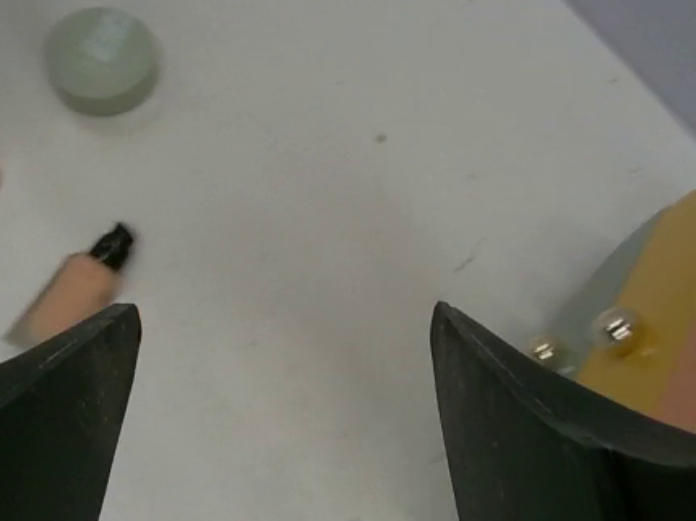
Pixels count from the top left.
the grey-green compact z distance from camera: 452 mm
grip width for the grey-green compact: 81 mm
